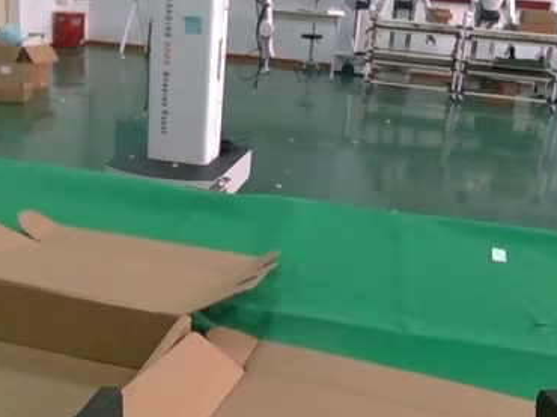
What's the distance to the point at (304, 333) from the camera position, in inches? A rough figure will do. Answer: 21 in
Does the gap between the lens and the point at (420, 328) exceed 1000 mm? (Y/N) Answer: N
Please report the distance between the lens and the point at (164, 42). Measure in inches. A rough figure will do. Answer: 96 in
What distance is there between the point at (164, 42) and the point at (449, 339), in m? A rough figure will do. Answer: 2.16 m
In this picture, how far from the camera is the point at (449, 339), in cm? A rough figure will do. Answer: 53 cm
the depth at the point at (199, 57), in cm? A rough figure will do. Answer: 243 cm
